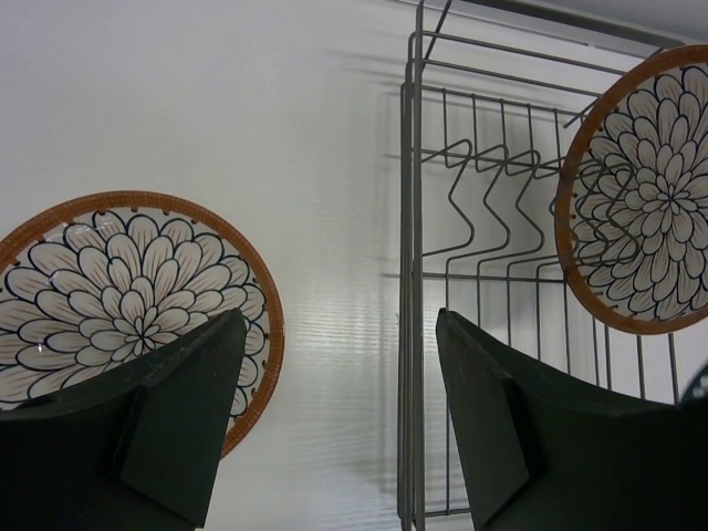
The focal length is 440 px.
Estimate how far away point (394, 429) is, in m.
0.360
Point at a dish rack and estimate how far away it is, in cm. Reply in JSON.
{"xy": [482, 146], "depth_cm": 42.2}
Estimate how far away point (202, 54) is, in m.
0.361
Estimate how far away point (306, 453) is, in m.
0.339
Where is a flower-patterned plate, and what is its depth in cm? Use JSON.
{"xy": [633, 187], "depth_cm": 32.9}
